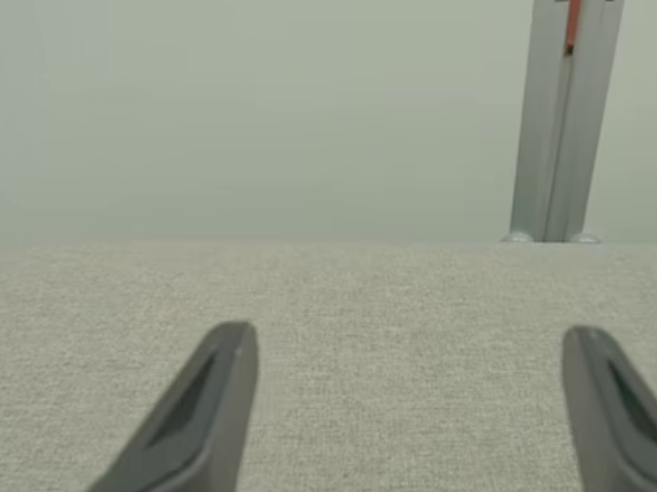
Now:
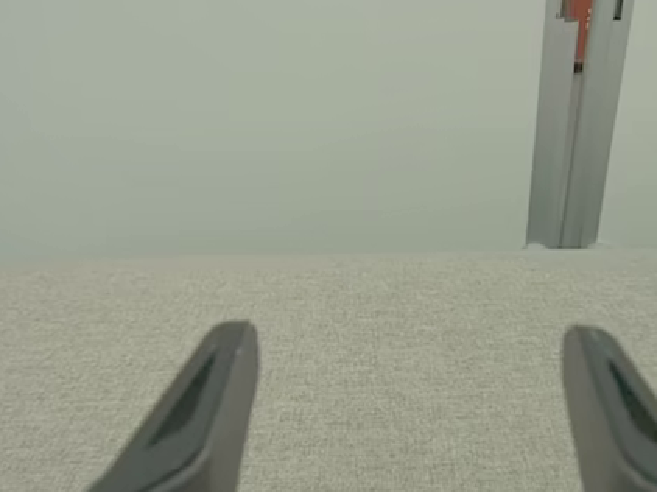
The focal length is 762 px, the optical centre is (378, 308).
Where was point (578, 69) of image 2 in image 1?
[568, 51]
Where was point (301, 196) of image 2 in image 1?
[276, 178]
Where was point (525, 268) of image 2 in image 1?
[503, 264]
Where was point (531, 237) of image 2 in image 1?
[515, 226]
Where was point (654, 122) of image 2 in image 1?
[645, 109]
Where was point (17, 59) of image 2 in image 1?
out of view
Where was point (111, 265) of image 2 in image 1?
[61, 250]
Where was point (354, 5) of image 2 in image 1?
out of view
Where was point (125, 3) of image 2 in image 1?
out of view
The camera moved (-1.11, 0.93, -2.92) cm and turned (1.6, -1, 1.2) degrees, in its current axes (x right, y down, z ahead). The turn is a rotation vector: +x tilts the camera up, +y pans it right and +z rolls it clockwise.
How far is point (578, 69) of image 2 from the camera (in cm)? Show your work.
In image 1: (568, 51)
Lens distortion: small
Corrected for the turn = (568, 51) rotated by (-1.6, 1, -1.2) degrees = (575, 69)
Parallax in x = 575 - 578 = -3 px, too small to triangulate
Depth by eye: about 73.6 cm
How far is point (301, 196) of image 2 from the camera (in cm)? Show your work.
In image 1: (276, 178)
Lens distortion: small
Corrected for the turn = (276, 178) rotated by (-1.6, 1, -1.2) degrees = (287, 202)
Parallax in x = 287 - 301 = -14 px
Pixels from centre = 287 - 378 = -91 px
Depth = (focal length * move right - pixels from centre * move ahead) / parallax = (762 * (-1.11) - (-91) * (-2.92)) / (-14) = (-845.82 - 265.72) / (-14) = -1111.54 / (-14) = 79.4 cm
